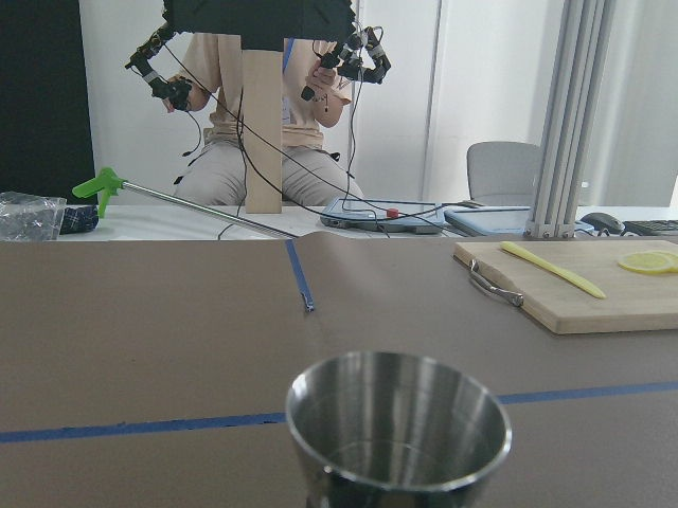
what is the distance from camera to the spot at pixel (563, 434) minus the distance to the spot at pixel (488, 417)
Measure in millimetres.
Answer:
about 179 millimetres
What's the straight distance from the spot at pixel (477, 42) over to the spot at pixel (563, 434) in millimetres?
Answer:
about 2638 millimetres
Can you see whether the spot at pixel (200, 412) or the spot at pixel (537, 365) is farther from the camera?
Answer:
the spot at pixel (537, 365)
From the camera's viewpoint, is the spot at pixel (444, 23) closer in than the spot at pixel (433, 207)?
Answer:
no
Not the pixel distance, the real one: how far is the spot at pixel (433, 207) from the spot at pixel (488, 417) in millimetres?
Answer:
about 1185 millimetres
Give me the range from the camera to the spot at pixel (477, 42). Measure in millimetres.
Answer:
about 2570 millimetres
